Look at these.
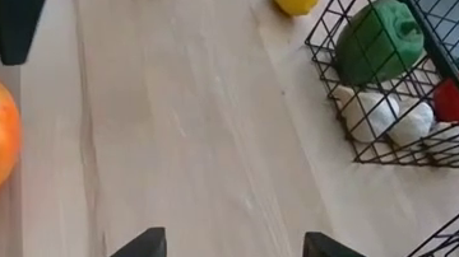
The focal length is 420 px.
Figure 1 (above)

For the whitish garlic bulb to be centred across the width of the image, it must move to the left.
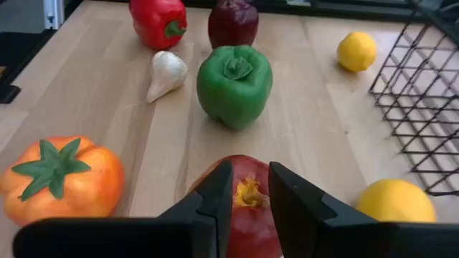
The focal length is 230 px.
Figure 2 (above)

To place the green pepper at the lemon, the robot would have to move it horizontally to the right in the image.
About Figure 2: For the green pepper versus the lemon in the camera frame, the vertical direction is up.
